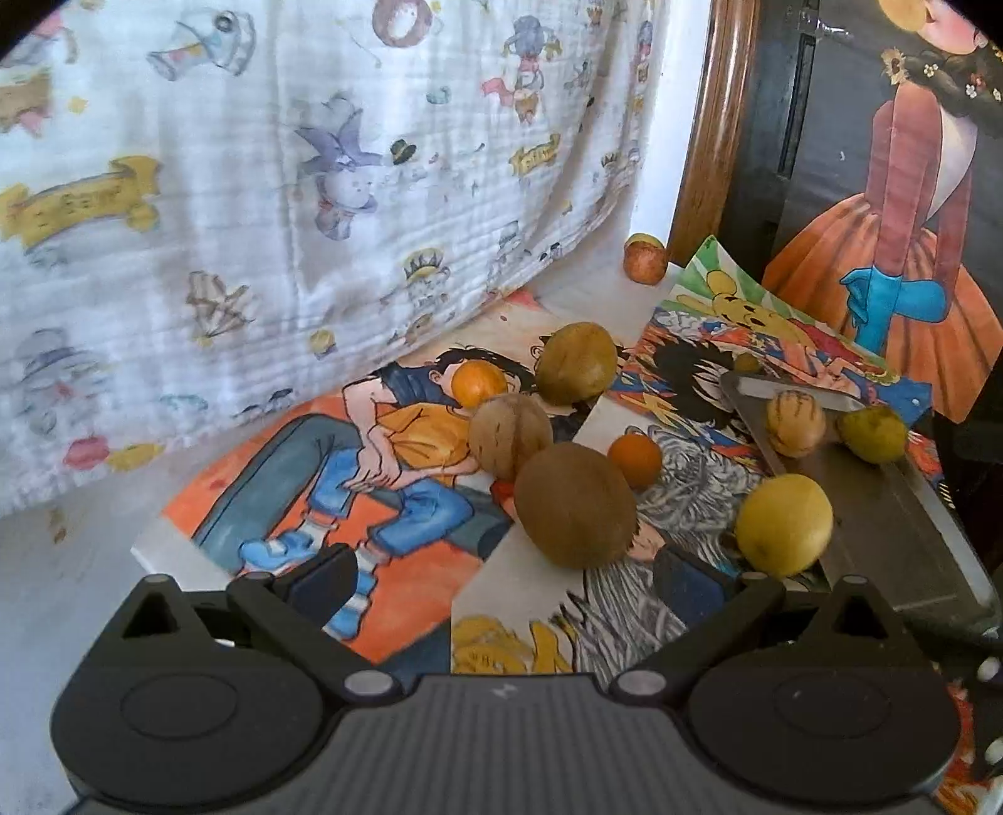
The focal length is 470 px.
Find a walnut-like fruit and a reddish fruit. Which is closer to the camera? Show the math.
Walnut-like fruit: at (511, 436), depth ≈ 24.2 cm
Reddish fruit: at (644, 259), depth ≈ 59.1 cm
Compare the depths: 24.2 < 59.1
Answer: walnut-like fruit
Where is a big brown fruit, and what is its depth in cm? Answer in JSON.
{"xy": [574, 505], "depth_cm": 20.0}
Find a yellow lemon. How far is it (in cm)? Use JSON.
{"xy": [784, 524], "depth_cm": 20.1}
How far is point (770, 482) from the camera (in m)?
0.22
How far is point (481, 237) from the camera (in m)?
0.30
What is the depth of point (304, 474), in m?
0.23
